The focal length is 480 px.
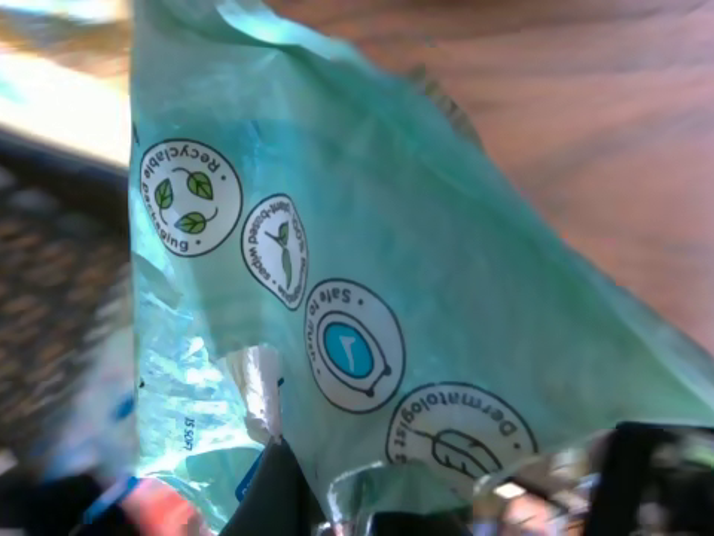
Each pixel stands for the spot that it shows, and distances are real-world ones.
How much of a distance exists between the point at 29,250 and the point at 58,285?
0.035 metres

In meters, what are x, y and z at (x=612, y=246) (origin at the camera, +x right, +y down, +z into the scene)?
(0.076, -0.007, 0.149)

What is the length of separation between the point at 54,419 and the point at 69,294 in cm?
10.1

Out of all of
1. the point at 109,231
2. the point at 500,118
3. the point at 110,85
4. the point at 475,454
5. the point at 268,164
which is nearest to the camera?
the point at 475,454

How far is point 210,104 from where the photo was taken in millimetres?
98

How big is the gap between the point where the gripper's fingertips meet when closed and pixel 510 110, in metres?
0.084

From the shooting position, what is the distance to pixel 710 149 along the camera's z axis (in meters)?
0.101

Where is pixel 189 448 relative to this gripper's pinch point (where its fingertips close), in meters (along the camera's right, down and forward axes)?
(-0.033, 0.008, 0.015)

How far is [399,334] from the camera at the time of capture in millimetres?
78

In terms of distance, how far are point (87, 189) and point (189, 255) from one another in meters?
0.319

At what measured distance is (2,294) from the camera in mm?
321

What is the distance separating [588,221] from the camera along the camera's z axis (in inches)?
5.58

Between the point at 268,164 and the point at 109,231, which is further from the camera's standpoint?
the point at 109,231

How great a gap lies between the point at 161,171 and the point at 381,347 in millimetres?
61

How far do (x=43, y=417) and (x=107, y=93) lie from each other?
12.65 inches

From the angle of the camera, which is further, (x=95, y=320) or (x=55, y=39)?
(x=95, y=320)

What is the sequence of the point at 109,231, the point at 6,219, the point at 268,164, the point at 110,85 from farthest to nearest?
the point at 109,231
the point at 6,219
the point at 110,85
the point at 268,164

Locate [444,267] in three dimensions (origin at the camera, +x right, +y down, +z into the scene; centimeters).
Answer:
(1.4, 0.0, 7.7)

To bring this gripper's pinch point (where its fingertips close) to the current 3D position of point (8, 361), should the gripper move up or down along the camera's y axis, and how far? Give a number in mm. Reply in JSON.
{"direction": "down", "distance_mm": 33}

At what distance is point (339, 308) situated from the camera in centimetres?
8.2

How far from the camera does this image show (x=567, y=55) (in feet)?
0.305

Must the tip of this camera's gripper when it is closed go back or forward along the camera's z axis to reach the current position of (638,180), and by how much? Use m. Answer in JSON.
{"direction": "forward", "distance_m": 0.024}

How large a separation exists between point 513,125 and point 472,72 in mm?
18

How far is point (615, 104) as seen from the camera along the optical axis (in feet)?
0.327

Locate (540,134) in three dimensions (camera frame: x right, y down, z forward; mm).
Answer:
(43, -31, 116)

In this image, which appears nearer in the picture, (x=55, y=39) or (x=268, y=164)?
(x=268, y=164)

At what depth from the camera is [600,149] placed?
0.371ft
